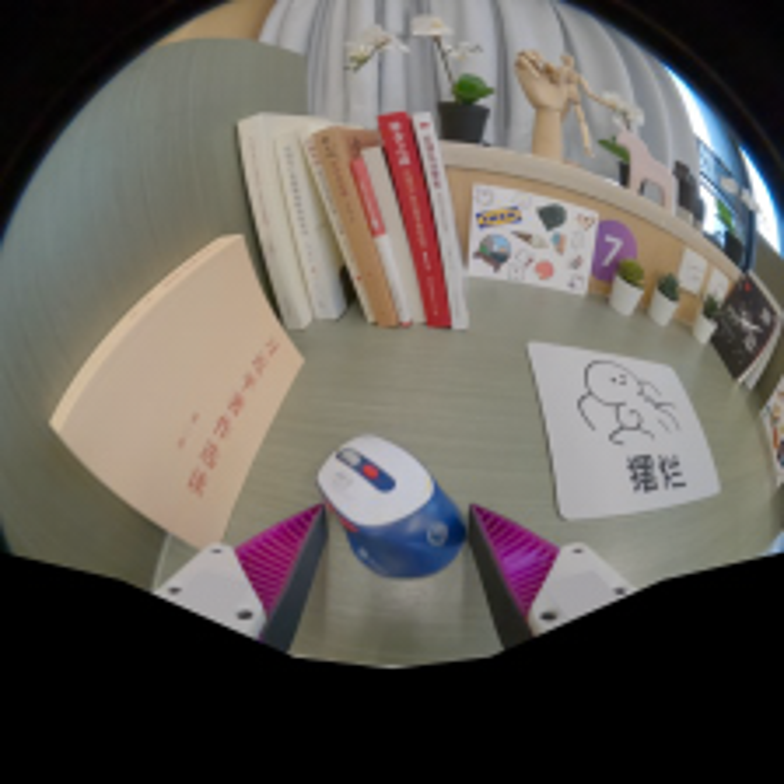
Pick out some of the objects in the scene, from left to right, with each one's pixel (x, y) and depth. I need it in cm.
beige book: [173, 411], 16.1 cm
white book: [264, 183], 22.5 cm
white book: [320, 260], 30.7 cm
brown book: [334, 148], 20.5 cm
white book: [372, 159], 21.9 cm
blue and white computer mouse: [397, 519], 16.1 cm
red book: [421, 211], 25.2 cm
white book: [428, 145], 20.0 cm
sticker sheet: [516, 236], 39.3 cm
purple round sticker: [614, 243], 35.9 cm
sticker sheet: [624, 432], 23.5 cm
small potted succulent: [628, 281], 35.7 cm

